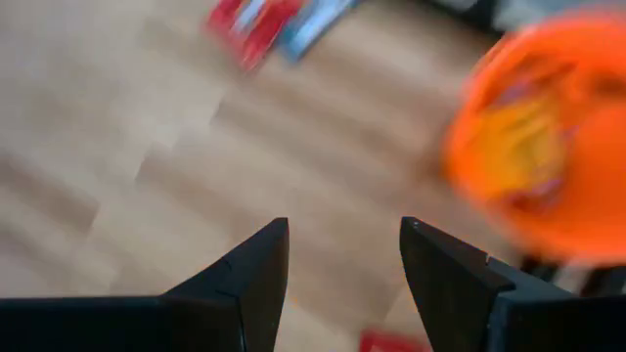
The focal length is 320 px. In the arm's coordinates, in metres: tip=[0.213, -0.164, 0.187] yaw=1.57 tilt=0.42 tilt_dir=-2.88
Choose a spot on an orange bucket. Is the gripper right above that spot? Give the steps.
Orange bucket: at (572, 230)
Going straight down, the gripper lands at: (353, 204)
Error right in the picture ≈ 0.140 m
Error up in the picture ≈ -0.011 m
Picture right, in the arm's axes = (cos(yaw), sin(yaw)) = (cos(1.57), sin(1.57)) = (0.001, 1.000)
Picture up, in the arm's axes = (-sin(yaw), cos(yaw)) = (-1.000, 0.001)
Move = error right × picture right + error up × picture up = 0.140 × (0.001, 1.000) + (-0.011) × (-1.000, 0.001) = (0.011, 0.140) m
Target = tip + move = (0.213, -0.164) + (0.011, 0.140) = (0.224, -0.024) m
Length of the move = √(0.011² + 0.140²) = 0.140 m
Lined up (within 0.02 m)? 0.140 ≥ 0.02, so no
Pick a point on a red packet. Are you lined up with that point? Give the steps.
Red packet: at (246, 21)
Going straight down, the gripper lands at: (353, 204)
Error right in the picture ≈ -0.102 m
Error up in the picture ≈ 0.178 m
Picture right, in the arm's axes = (cos(yaw), sin(yaw)) = (cos(1.57), sin(1.57)) = (0.001, 1.000)
Picture up, in the arm's axes = (-sin(yaw), cos(yaw)) = (-1.000, 0.001)
Move = error right × picture right + error up × picture up = -0.102 × (0.001, 1.000) + 0.178 × (-1.000, 0.001) = (-0.178, -0.102) m
Target = tip + move = (0.213, -0.164) + (-0.178, -0.102) = (0.035, -0.266) m
Length of the move = √((-0.178)² + (-0.102)²) = 0.205 m
Lined up (within 0.02 m)? 0.205 ≥ 0.02, so no
